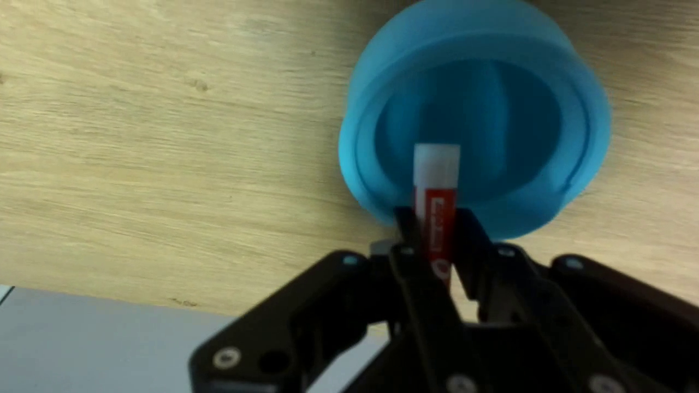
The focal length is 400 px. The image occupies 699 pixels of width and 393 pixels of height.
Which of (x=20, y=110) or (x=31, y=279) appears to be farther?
(x=31, y=279)

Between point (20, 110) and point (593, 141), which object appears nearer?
point (593, 141)

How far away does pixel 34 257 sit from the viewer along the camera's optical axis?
371mm

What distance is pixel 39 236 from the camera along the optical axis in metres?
0.347

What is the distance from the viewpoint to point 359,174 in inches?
6.66

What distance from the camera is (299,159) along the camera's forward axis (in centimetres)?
26.2

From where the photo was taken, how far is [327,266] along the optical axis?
0.382ft

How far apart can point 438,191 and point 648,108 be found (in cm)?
14.6

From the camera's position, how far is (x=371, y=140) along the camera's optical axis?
0.161 m

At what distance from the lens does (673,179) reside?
24.6 cm

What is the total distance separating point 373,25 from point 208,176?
0.154 m

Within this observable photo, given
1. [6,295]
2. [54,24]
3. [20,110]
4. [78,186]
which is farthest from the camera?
[6,295]

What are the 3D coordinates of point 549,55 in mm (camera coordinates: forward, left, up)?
(128, -63, 45)

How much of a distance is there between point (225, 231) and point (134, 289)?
0.149 m

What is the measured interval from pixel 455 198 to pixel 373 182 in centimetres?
3.6

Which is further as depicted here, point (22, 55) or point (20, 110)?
point (20, 110)

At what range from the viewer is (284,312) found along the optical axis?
0.096m

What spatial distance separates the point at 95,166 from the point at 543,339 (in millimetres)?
301

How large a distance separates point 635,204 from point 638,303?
0.199 m

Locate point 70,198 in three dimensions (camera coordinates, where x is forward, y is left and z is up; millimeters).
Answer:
(309, 218, -2)

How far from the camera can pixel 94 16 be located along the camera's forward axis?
0.677 ft

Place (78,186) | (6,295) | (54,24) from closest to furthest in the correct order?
(54,24), (78,186), (6,295)

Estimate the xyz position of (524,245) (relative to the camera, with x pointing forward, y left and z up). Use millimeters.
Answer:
(301, -129, -36)
